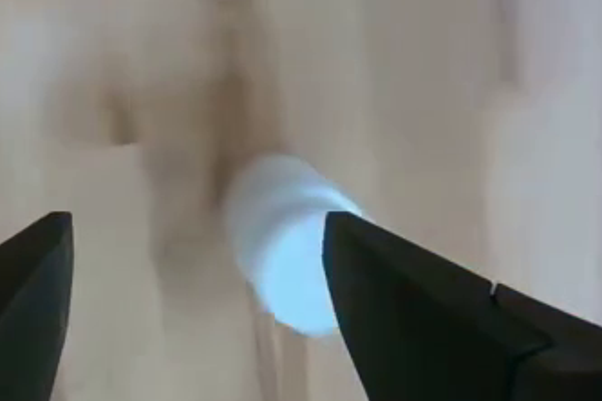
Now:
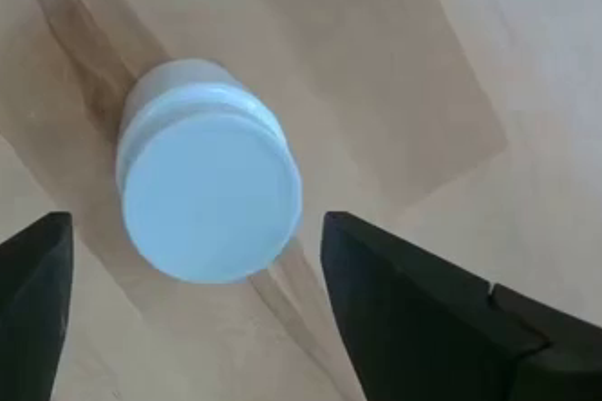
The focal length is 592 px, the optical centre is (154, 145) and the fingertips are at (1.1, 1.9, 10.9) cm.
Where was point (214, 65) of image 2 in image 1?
[315, 171]
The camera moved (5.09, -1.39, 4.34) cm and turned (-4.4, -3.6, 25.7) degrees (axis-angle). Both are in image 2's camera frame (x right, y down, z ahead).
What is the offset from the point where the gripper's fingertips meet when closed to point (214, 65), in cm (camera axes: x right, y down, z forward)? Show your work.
In image 1: (315, 171)
Lens distortion: small
Without the rotation = (315, 171) rotated by (4.4, 3.6, -25.7) degrees = (340, 45)
Parallax in x = 340 - 214 = 126 px
Pixels from centre = 340 - 154 = 186 px
Depth = (focal length * move right - pixels from centre * move ahead) / parallax = (592 * 5.09 - 186 * 4.34) / 126 = (3013.28 - 807.24) / 126 = 2206.04 / 126 = 17.5 cm
Right of the camera = (x - centre x) * depth / focal length = (214 - 154) * 17.5 / 592 = 1.8 cm
Down from the camera = (y - centre y) * depth / focal length = (65 - 145) * 17.5 / 592 = -2.4 cm
Offset = (right, down, depth) - fingertips = (1.8, -2.4, 17.5) - (1.1, 1.9, 10.9) = (0.7, -4.3, 6.6) cm
If I closed now, would that point be between the fingertips? no
